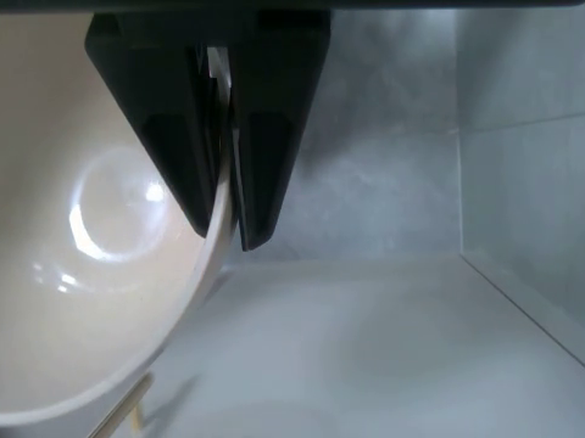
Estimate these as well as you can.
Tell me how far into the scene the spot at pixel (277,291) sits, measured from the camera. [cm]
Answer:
59 cm.
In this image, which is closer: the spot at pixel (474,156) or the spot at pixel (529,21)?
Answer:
The spot at pixel (529,21).
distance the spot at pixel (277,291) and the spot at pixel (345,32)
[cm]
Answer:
52 cm.
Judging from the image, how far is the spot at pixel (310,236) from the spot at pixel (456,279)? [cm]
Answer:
34 cm.
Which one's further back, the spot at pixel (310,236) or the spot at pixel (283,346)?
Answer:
The spot at pixel (310,236).
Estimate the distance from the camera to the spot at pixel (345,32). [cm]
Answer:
78 cm.
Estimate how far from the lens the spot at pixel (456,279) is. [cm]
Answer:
57 cm.
